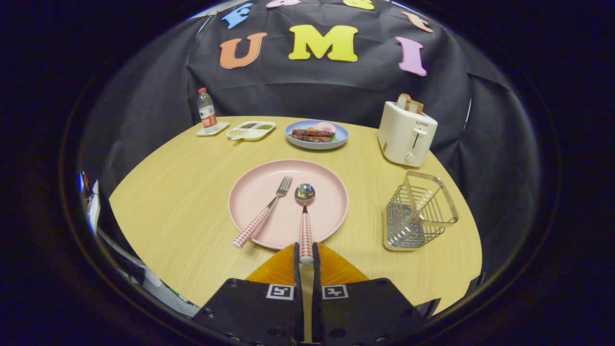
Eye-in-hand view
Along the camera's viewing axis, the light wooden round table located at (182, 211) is 21.3 cm out.
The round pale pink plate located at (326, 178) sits 30.7 cm from the camera.
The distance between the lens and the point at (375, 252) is 19.0 cm.
